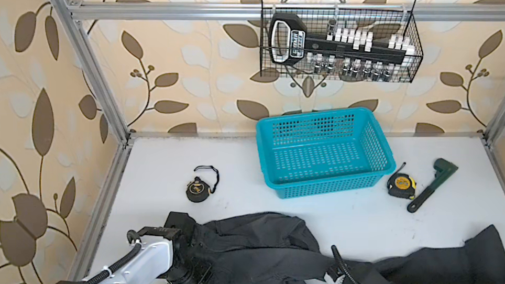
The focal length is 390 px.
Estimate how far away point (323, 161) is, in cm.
116.8
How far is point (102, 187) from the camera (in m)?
1.163
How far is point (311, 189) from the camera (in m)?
1.039
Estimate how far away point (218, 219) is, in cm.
103.6
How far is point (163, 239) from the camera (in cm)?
64.3
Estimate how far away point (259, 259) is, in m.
0.862
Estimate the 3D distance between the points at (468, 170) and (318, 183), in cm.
47.6
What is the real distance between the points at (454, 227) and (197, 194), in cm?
69.4
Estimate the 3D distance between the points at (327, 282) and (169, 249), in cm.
35.2
